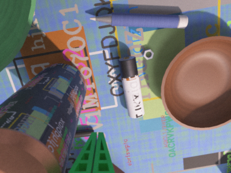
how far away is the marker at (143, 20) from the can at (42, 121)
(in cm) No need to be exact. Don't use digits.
thirteen centimetres
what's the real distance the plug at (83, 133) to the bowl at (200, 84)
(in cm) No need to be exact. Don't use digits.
fourteen centimetres
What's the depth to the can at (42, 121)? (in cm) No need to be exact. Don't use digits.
ten centimetres
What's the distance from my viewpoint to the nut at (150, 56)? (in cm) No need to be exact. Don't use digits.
twenty centimetres
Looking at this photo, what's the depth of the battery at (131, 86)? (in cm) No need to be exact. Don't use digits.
twenty centimetres
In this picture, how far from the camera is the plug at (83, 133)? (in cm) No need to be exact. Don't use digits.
twenty-three centimetres
